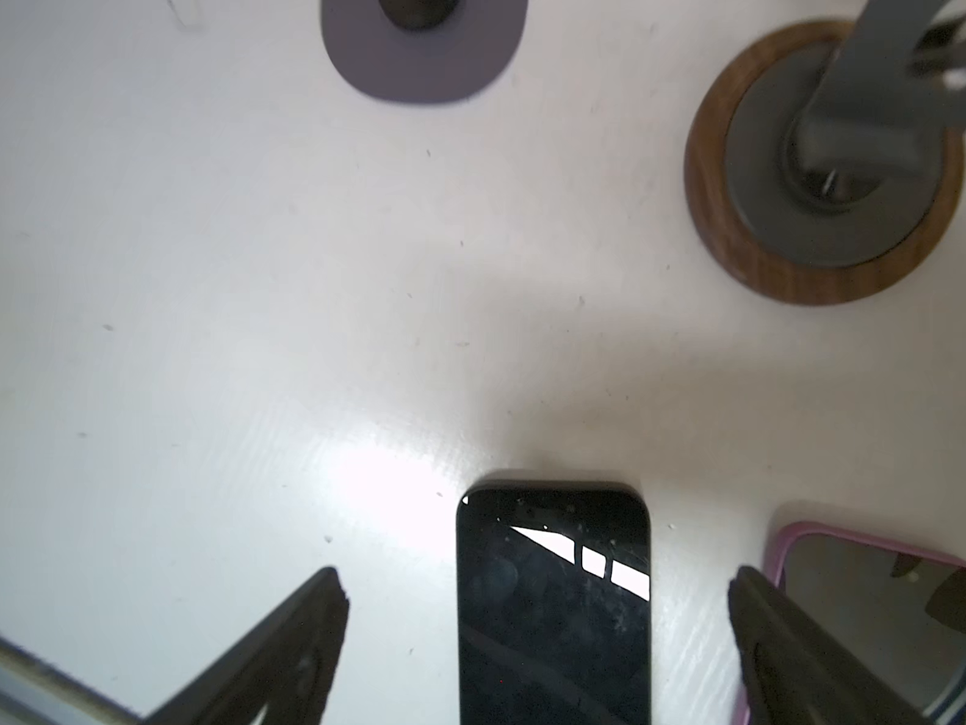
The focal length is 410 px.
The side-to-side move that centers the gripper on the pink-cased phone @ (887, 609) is 124 mm to the right.
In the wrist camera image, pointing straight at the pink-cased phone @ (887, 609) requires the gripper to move down.
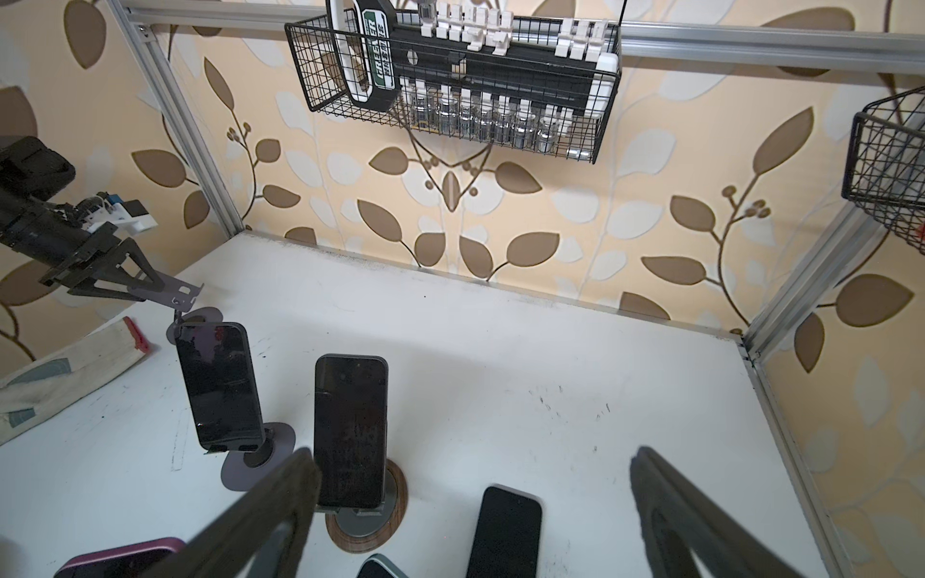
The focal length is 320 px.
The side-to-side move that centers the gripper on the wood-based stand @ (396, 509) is 86 mm to the left.
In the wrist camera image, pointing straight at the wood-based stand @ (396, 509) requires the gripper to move down.
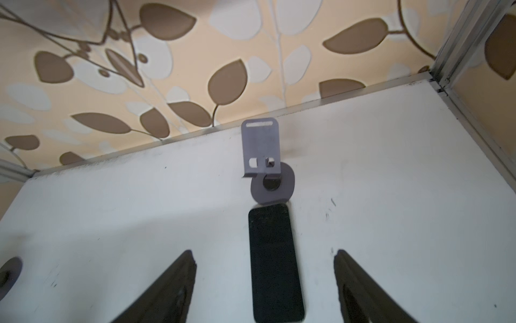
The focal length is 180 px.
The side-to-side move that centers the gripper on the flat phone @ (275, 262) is 18 mm to the right.
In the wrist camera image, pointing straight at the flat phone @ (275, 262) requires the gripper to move down.
